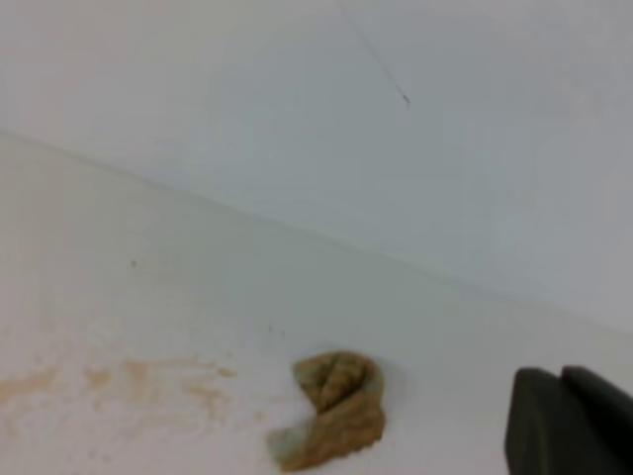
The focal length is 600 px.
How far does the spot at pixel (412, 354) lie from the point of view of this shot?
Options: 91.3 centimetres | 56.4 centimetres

56.4 centimetres

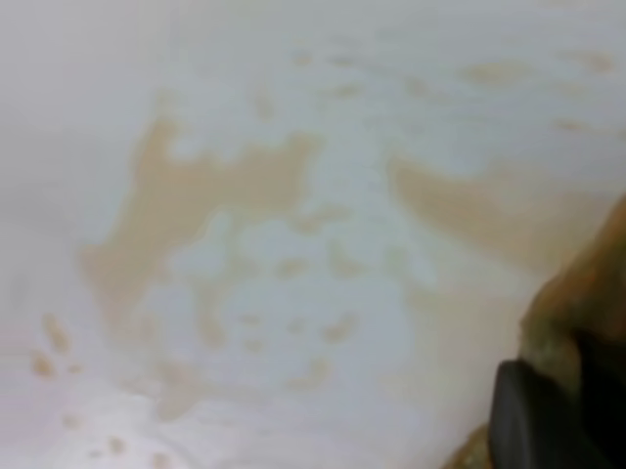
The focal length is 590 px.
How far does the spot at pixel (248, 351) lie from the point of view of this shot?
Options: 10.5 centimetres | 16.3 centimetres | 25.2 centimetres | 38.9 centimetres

16.3 centimetres

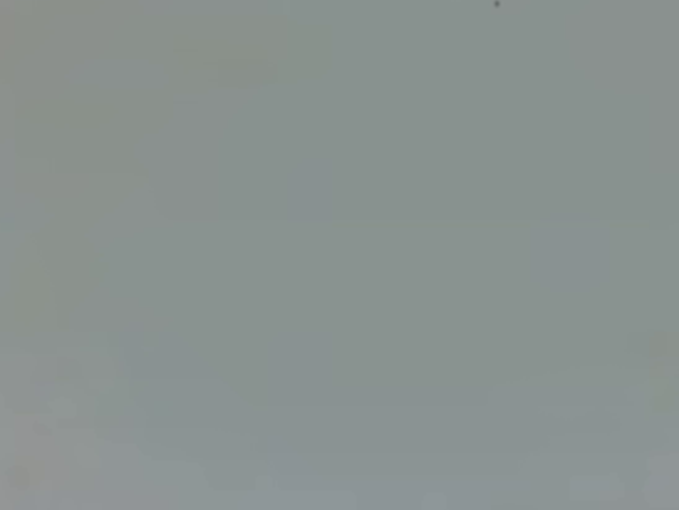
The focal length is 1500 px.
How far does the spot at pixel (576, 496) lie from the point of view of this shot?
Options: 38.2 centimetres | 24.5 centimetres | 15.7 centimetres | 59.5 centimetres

38.2 centimetres

